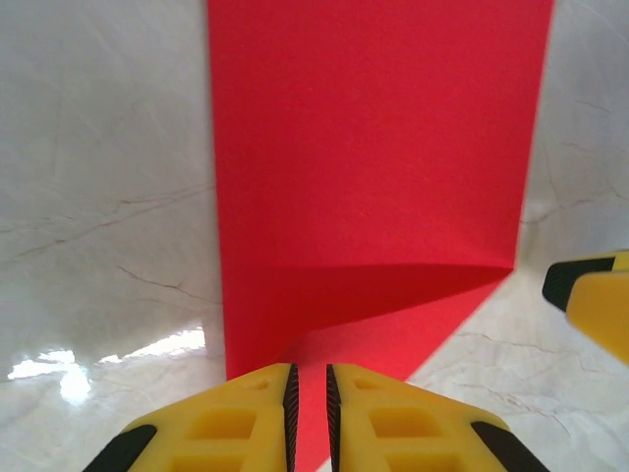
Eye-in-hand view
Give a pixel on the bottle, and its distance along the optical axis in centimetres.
There isn't a bottle in this view.

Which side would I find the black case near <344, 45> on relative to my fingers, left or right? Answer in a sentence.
I'd need a view that shows the black case, and this one doesn't.

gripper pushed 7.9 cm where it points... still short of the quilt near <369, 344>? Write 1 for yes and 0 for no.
This photo doesn't show any quilt.

